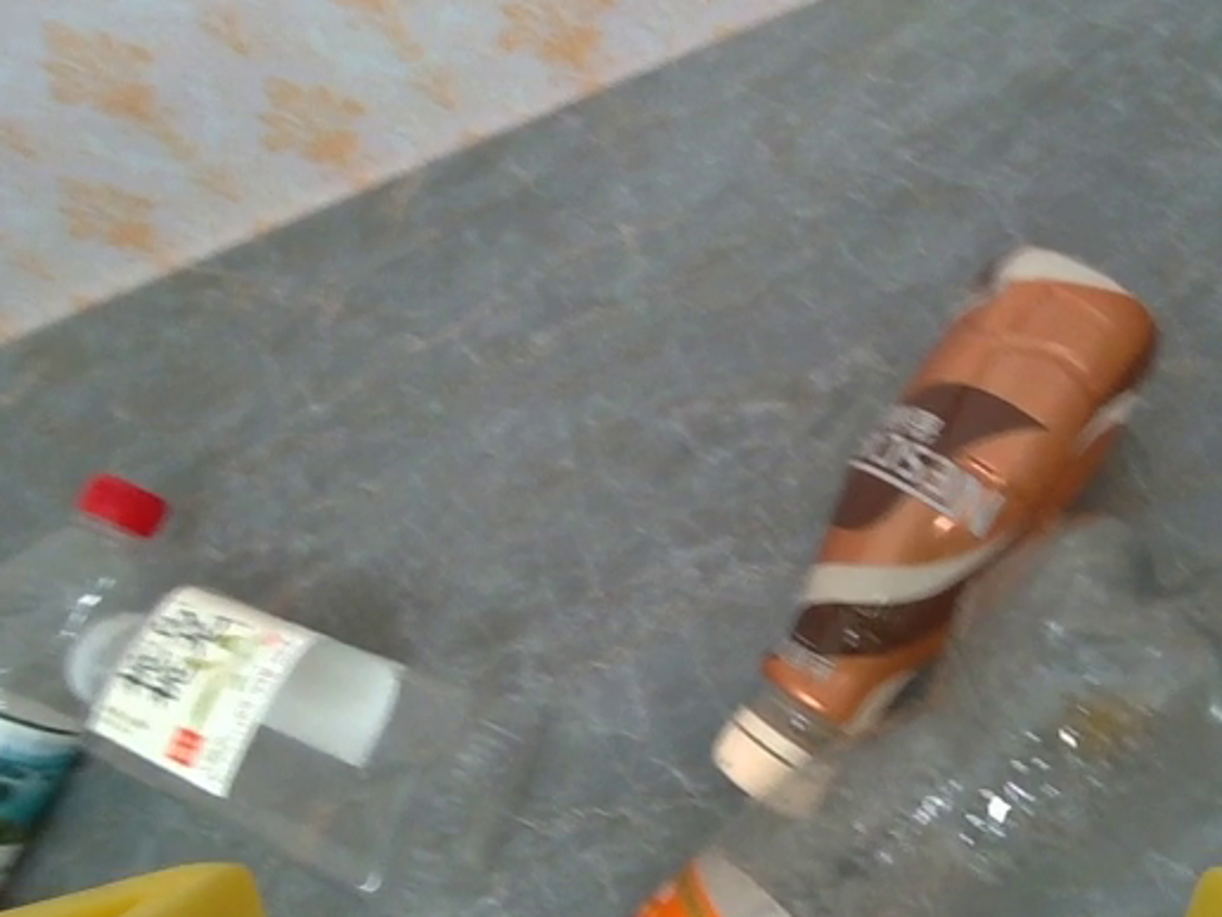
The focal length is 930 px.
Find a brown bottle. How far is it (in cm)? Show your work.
Location: (998, 437)
Edge pixels: (732, 777), (1112, 283)
Size in the image = √((1112 − 732)² + (777 − 283)²) = 623 px
True size ≈ 16.2 cm
Distance from the camera = focal length × true size ÷ size in the image = 930 × 16.2 ÷ 623 = 24.2 cm
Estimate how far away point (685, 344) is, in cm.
36.3
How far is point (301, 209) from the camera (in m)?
0.514
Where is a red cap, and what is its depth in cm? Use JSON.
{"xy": [112, 498], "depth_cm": 38.5}
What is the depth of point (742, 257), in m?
0.371
